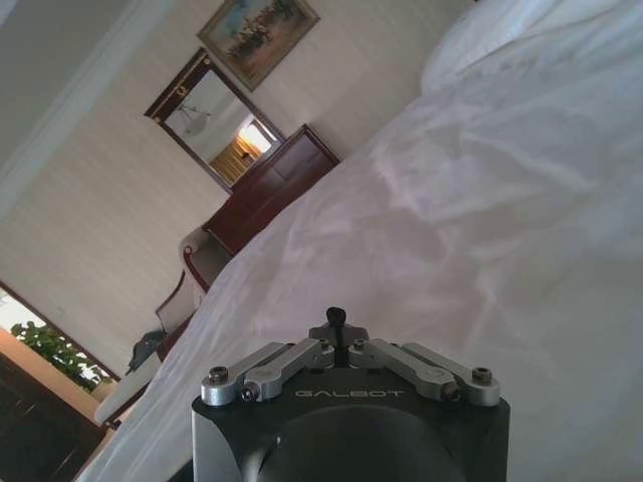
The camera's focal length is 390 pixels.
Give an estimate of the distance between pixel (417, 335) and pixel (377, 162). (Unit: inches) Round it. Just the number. 23
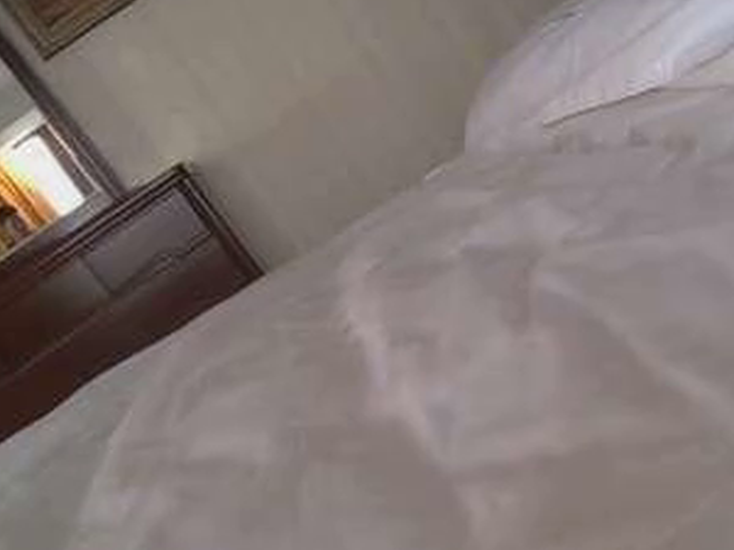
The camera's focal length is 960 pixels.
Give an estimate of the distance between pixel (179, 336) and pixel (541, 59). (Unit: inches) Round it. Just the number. 25
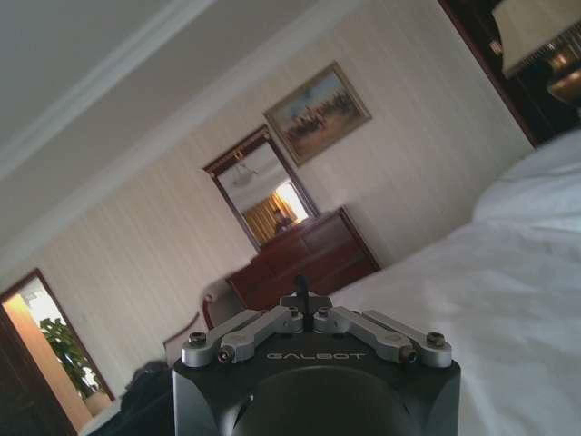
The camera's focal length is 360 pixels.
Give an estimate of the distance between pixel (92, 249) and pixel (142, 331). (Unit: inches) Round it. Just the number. 41
